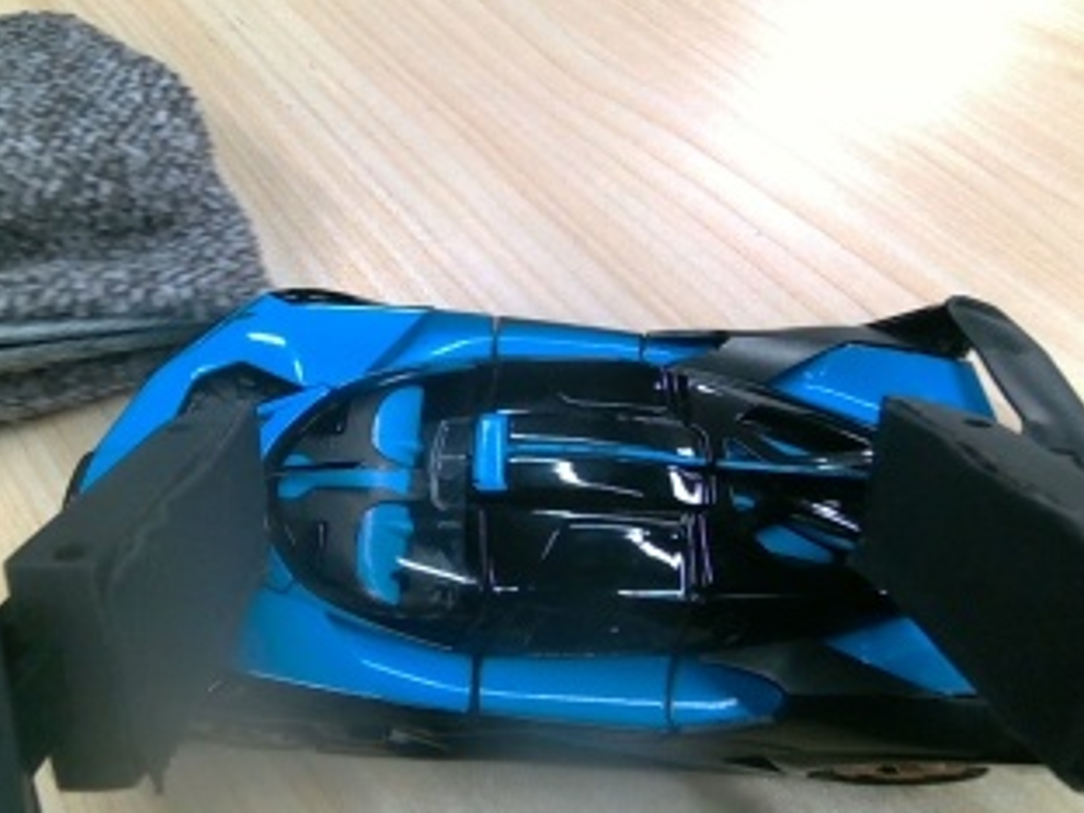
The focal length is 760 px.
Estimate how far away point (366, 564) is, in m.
0.099
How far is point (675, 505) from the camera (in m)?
0.097
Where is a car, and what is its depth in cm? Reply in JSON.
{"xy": [571, 498], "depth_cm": 9.7}
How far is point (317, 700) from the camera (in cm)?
9.4
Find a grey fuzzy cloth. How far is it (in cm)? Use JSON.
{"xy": [22, 196], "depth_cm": 12.0}
